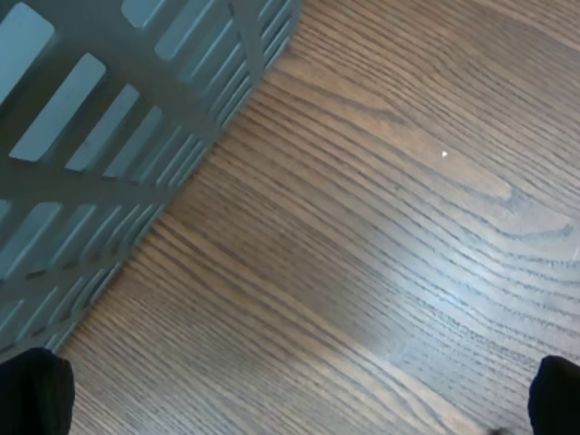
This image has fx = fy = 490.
- Estimate the camera's range to the surface at <44, 377>. Measure in centimetres.
- Roughly 9.0 cm from the viewpoint.
- Does the camera see the surface at <210, 204> at a greater distance than the surface at <36, 188>? Reply YES or NO.
- YES
- Which lies at the greater depth: the surface at <33, 201> or the surface at <309, 210>?
- I'd go with the surface at <309, 210>.
